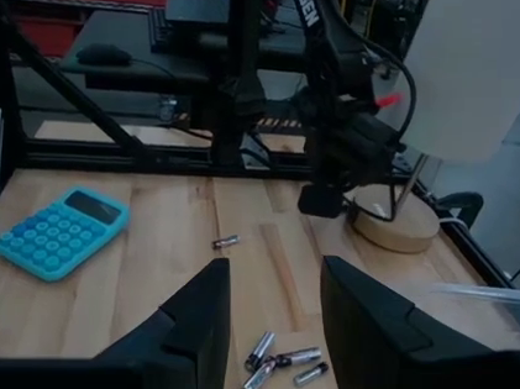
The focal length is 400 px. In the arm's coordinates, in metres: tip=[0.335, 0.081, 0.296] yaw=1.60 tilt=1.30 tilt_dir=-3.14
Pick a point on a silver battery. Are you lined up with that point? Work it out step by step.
Silver battery: at (256, 357)
Where the gripper would land if lowered straight down: below the image
Error right in the image ~ 0.045 m
Error up in the image ~ 0.174 m
Image right, in the arm's axes = (cos(yaw), sin(yaw)) = (cos(1.60), sin(1.60)) = (-0.029, 1.000)
Image up, in the arm's axes = (-sin(yaw), cos(yaw)) = (-1.000, -0.029)
Move = error right * image right + error up * image up = 0.045 * (-0.029, 1.000) + 0.174 * (-1.000, -0.029) = (-0.175, 0.040) m
Goal = tip + move = (0.335, 0.081) + (-0.175, 0.040) = (0.160, 0.121) m
Length of the move = sqrt((-0.175)**2 + 0.040**2) = 0.180 m
Lined up (within 0.02 m)? 0.180 >= 0.02, so no
